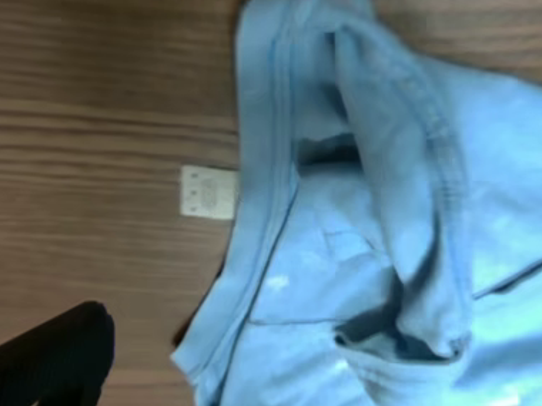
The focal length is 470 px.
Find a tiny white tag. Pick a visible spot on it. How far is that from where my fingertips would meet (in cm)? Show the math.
Where the fingertips would meet: pixel (332, 328), depth ≈ 9.5 cm
Tiny white tag: pixel (210, 185), depth ≈ 20.0 cm
Forward = object depth - fingertip depth = 20.0 - 9.5 = 10.5 cm
Right of the fingertips ≈ -5.4 cm
Down from the fingertips ≈ -2.5 cm
Total distance = sqrt(forward^2 + right^2 + down^2) = sqrt(10.5^2 + (-5.4)^2 + (-2.5)^2) = 12.1 cm
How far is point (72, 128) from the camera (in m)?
0.184
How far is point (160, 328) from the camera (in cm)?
24.3
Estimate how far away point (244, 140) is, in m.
0.188
